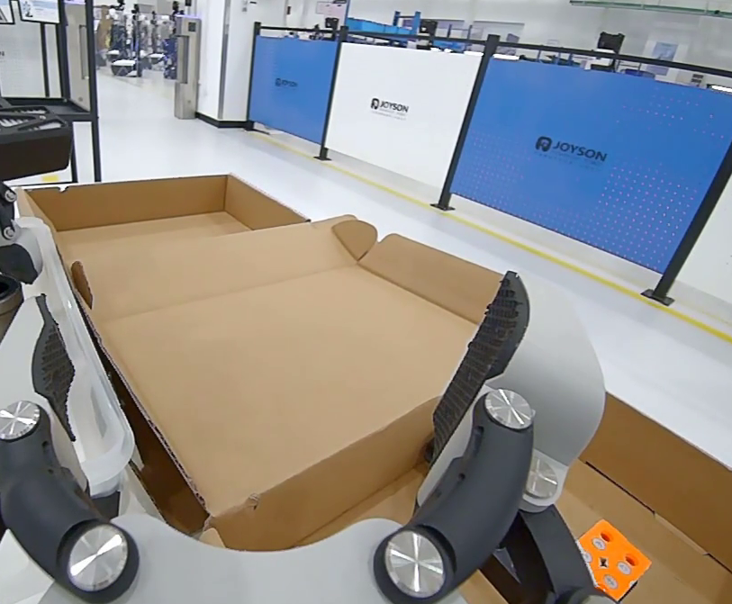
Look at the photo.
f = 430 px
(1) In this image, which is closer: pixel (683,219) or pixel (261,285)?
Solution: Pixel (261,285).
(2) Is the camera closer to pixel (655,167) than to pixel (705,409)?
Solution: No.
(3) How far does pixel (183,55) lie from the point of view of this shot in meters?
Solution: ~4.34 m.
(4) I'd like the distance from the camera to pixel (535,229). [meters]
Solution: ~3.10 m.
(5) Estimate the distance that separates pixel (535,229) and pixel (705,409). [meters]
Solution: ~1.51 m.
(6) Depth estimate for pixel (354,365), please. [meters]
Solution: ~0.34 m.
